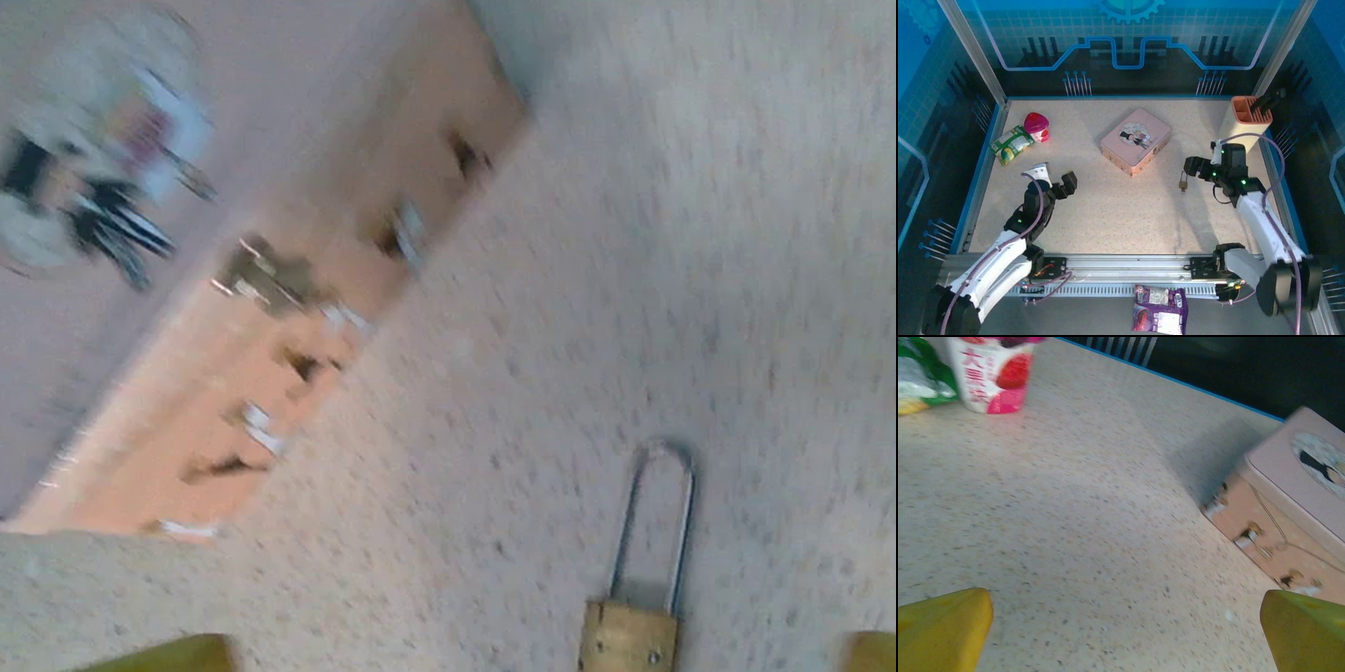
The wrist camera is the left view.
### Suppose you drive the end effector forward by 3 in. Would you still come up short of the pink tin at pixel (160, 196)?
yes

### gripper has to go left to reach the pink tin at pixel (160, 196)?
yes

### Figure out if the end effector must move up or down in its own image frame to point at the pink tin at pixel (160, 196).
up

